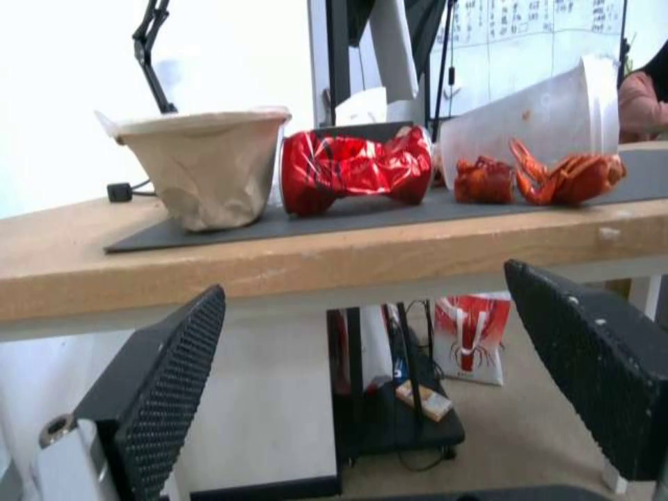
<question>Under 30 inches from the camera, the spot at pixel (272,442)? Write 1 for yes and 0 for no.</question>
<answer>0</answer>
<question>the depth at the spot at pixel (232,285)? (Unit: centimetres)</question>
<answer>~22.2 centimetres</answer>
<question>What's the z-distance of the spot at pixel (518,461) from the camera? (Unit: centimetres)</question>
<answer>~110.4 centimetres</answer>
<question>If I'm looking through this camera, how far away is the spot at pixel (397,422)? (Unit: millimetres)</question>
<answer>~1176 millimetres</answer>
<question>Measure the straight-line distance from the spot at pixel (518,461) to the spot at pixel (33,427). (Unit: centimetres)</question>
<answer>~148.6 centimetres</answer>
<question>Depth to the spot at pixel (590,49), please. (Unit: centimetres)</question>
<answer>~252.2 centimetres</answer>
